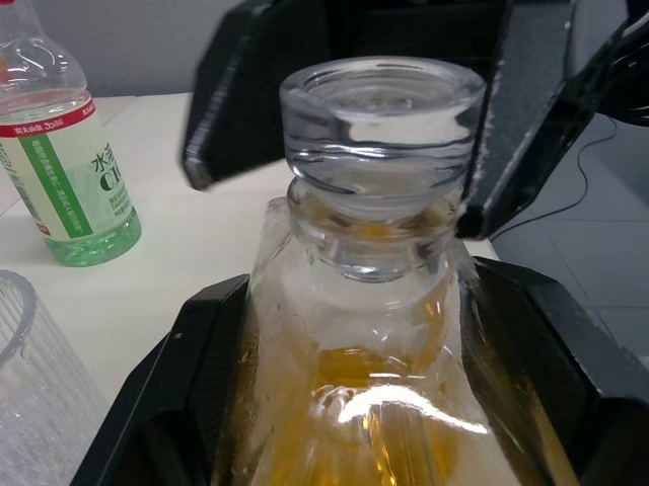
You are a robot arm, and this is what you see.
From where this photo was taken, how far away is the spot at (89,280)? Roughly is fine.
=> approx. 26 cm
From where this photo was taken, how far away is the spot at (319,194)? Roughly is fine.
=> approx. 6 cm
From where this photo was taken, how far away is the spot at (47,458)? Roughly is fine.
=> approx. 11 cm
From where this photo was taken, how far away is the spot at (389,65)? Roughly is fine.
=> approx. 7 cm
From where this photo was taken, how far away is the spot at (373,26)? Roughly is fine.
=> approx. 10 cm
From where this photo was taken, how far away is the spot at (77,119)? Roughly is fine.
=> approx. 23 cm
